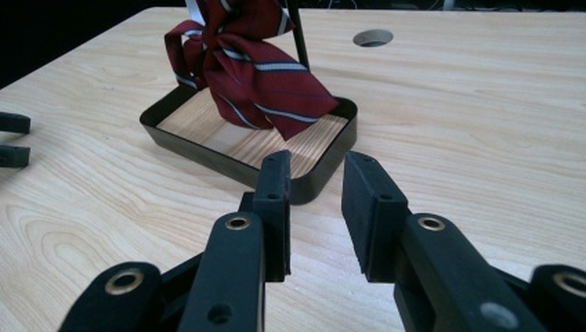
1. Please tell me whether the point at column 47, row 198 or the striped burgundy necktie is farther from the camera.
The point at column 47, row 198 is the farther one.
